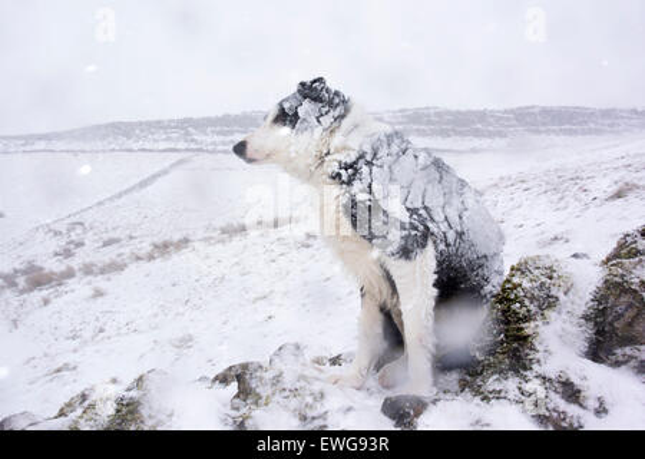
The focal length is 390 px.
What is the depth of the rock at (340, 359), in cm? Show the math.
Edge pixels: (328, 362), (353, 358)
True size ≈ 23.8 cm
Size in the image = √((353 − 328)² + (362 − 358)²) = 25 px
Depth = focal length × true size / size in the image = 390 × 23.8 / 25 = 371.3 cm
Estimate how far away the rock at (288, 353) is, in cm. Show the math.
Edge pixels: (269, 357), (304, 354)
True size ≈ 28.9 cm
Size in the image = √((304 − 269)² + (357 − 354)²) = 35 px
Depth = focal length × true size / size in the image = 390 × 28.9 / 35 = 322.0 cm
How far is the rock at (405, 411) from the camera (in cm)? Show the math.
Edge pixels: (381, 405), (428, 405)
True size ≈ 24.6 cm
Size in the image = 428 − 381 = 47 px
Depth = focal length × true size / size in the image = 390 × 24.6 / 47 = 204.1 cm
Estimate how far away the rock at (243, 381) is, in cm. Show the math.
Edge pixels: (211, 380), (261, 380)
True size ≈ 30.2 cm
Size in the image = 261 − 211 = 50 px
Depth = focal length × true size / size in the image = 390 × 30.2 / 50 = 235.6 cm
